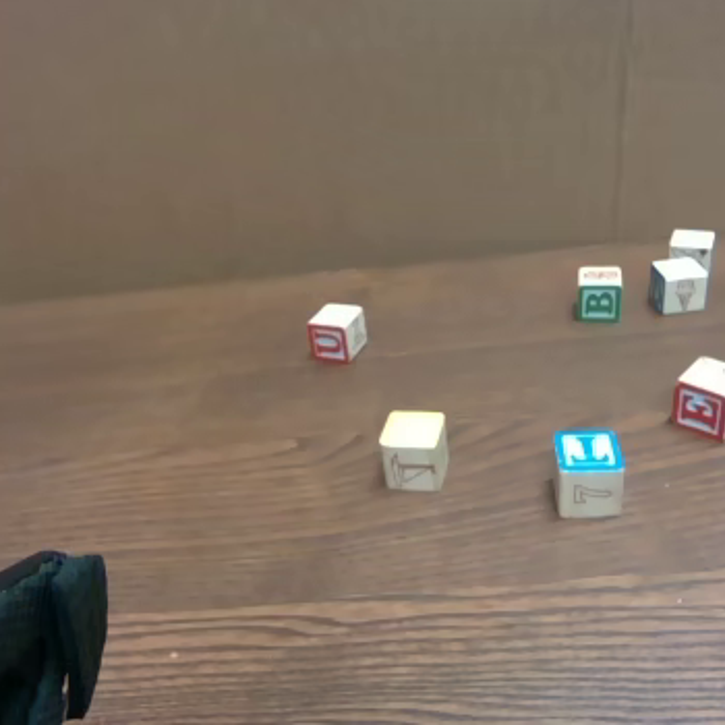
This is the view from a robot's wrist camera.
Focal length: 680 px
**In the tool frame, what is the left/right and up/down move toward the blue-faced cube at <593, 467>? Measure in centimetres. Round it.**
9 centimetres right / 11 centimetres down

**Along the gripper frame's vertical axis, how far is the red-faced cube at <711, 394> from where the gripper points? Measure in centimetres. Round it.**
10 centimetres down

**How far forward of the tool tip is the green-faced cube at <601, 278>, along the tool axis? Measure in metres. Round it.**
0.38 metres

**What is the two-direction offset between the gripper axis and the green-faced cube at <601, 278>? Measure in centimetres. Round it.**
14 centimetres right / 9 centimetres down

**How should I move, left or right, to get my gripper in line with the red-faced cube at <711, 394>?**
Right

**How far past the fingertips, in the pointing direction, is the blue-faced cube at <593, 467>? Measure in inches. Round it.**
7 inches

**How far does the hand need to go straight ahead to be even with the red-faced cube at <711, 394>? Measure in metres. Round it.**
0.24 metres

